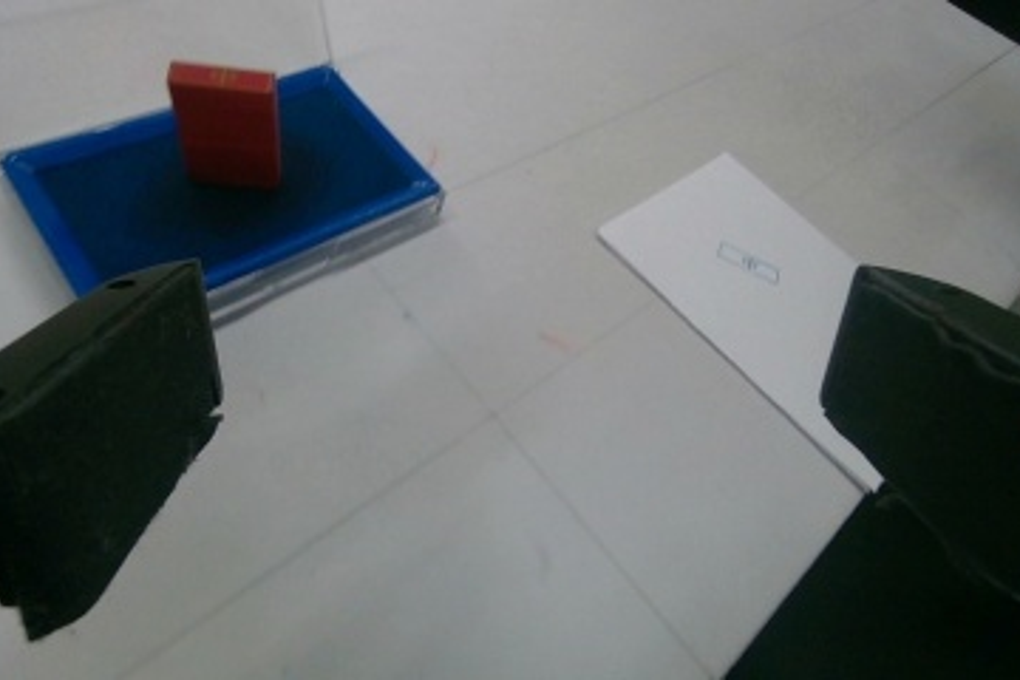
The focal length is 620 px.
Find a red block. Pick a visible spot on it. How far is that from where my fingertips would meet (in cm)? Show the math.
Where the fingertips would meet: pixel (506, 313), depth ≈ 10.8 cm
Red block: pixel (225, 97), depth ≈ 19.6 cm
Ahead = object depth - fingertip depth = 19.6 - 10.8 = 8.8 cm
Right of the fingertips ≈ -8.6 cm
Down from the fingertips ≈ -7.3 cm
Distance = √(ahead² + right² + down²) = √(8.8² + (-8.6)² + (-7.3)²) = 14.3 cm
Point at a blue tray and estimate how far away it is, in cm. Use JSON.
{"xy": [126, 219], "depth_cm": 21.1}
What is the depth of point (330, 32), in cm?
30.8
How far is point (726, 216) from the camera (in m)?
0.30
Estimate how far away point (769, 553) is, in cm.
21.2
